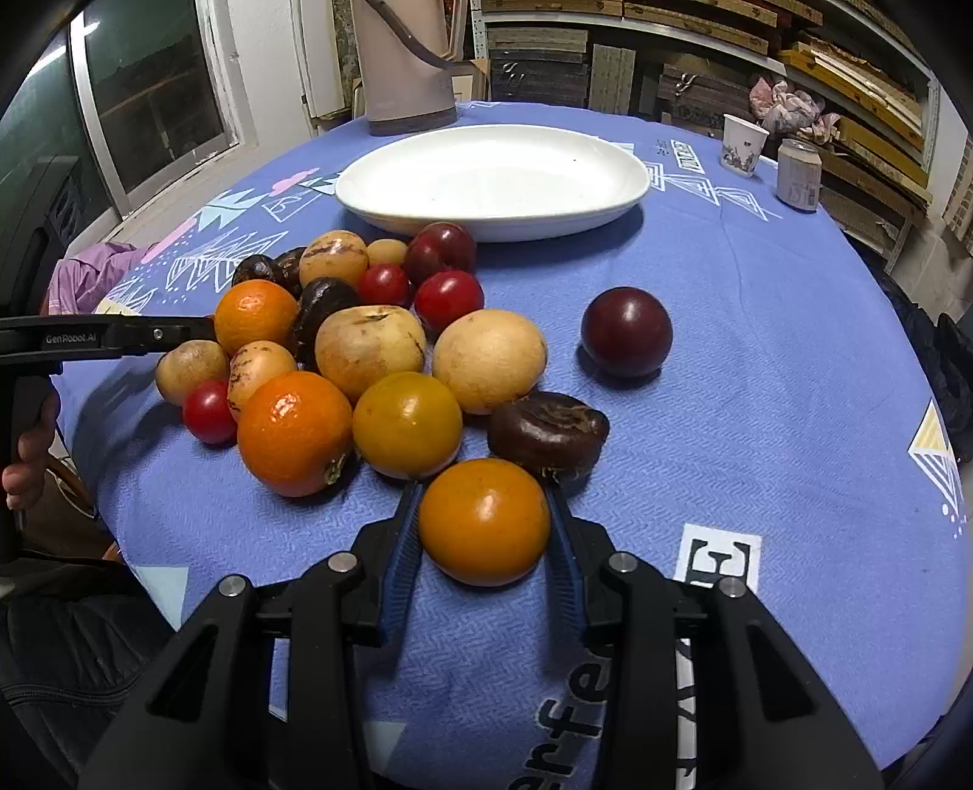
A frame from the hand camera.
the wrinkled dark-brown fruit seen at <548, 433> distance from lens (cm): 10.9
the smooth round orange-yellow fruit seen at <485, 521> breadth (cm): 3.7
